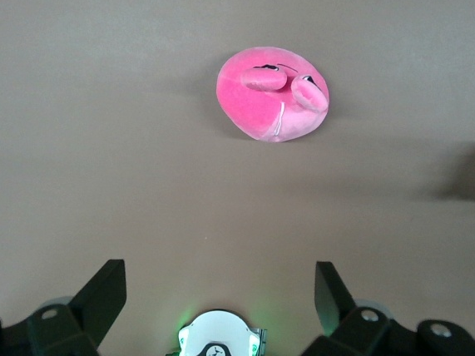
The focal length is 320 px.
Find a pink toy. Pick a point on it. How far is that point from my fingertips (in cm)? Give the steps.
Where the fingertips would meet: at (221, 281), depth ≈ 16.4 cm
Pink toy: at (273, 93), depth ≈ 46.0 cm
Forward = object depth - fingertip depth = 46.0 - 16.4 = 29.6 cm
Right of the fingertips ≈ 5.6 cm
Down from the fingertips ≈ -15.7 cm
Total distance = √(forward² + right² + down²) = √(29.6² + 5.6² + (-15.7)²) = 34.0 cm
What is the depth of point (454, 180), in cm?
62.0
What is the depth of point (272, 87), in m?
0.435
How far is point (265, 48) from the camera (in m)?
0.517
